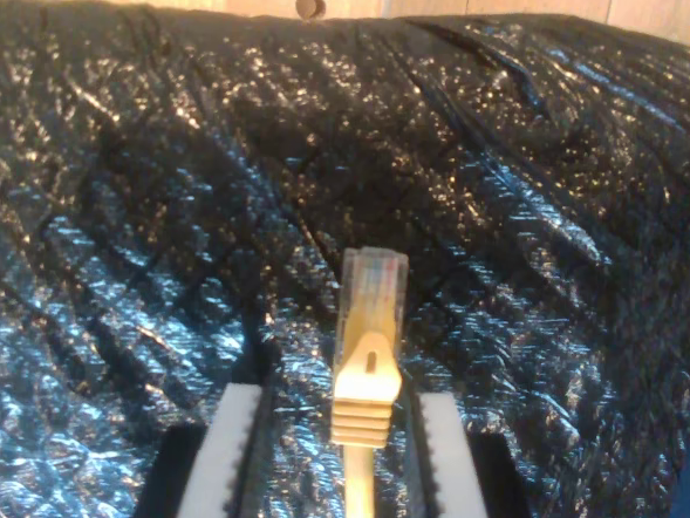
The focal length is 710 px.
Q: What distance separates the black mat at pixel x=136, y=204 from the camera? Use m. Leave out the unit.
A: 0.135
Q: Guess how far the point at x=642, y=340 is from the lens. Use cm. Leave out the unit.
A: 16.3
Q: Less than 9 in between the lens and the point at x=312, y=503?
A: Yes
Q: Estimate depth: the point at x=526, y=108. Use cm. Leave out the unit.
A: 14.0
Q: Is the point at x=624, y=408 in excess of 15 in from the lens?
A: No
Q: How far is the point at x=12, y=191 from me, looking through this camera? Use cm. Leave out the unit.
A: 13.2
